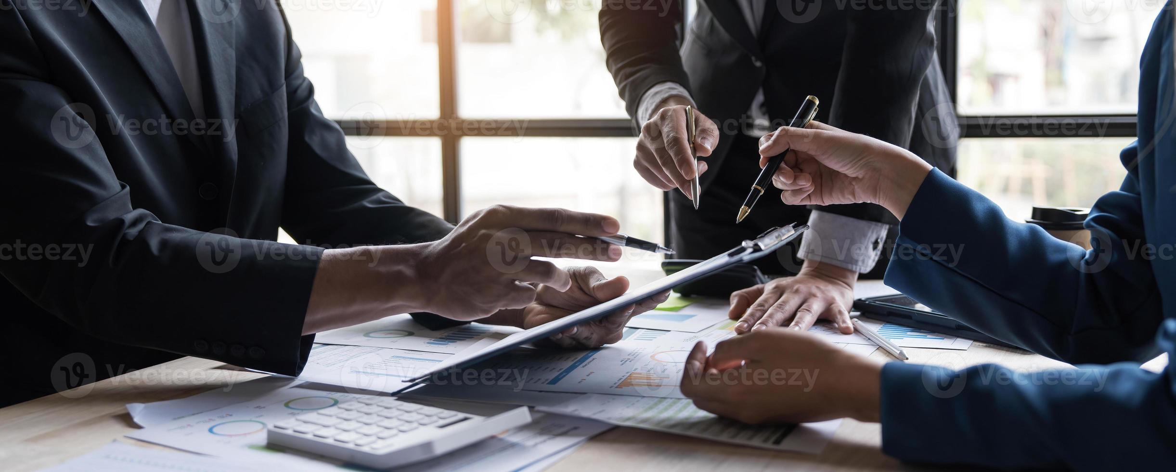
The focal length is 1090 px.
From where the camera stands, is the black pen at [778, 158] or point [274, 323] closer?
point [274, 323]
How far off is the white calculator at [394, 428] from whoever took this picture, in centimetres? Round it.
about 68 centimetres
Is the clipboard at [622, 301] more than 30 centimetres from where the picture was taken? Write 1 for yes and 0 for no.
1
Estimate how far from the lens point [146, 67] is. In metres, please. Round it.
about 1.00 metres
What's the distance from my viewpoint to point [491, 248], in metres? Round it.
about 0.83 metres
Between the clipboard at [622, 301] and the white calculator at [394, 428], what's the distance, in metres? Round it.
about 0.18 metres
